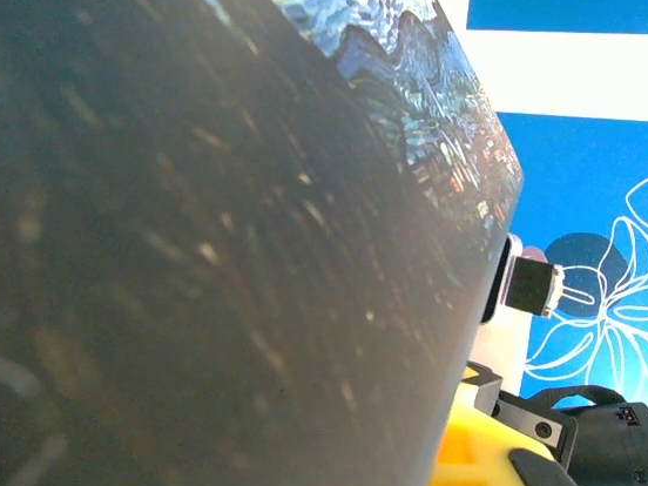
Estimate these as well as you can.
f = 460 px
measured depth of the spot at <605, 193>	0.58 meters
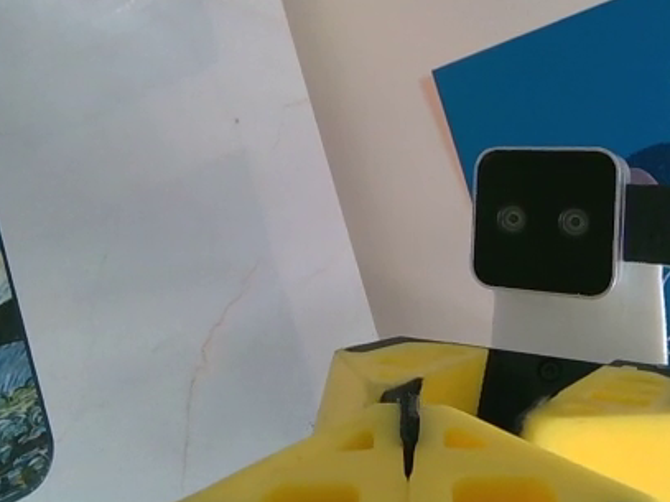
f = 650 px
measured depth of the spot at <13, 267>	0.33 meters
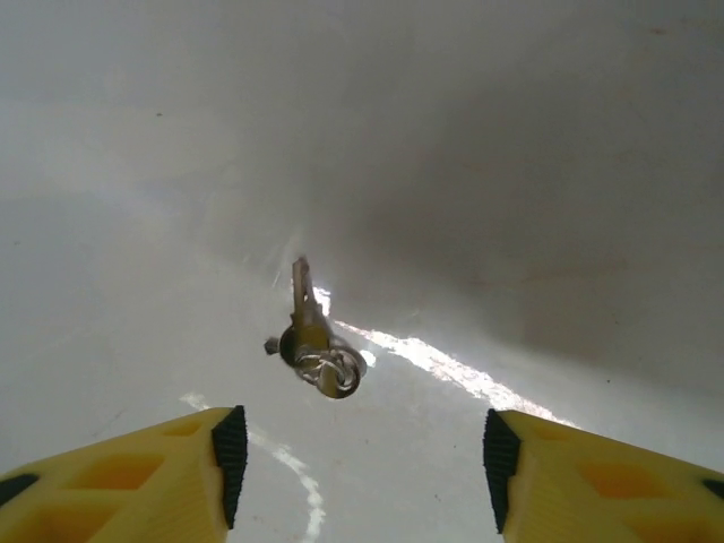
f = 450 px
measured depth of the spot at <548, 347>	0.11 meters
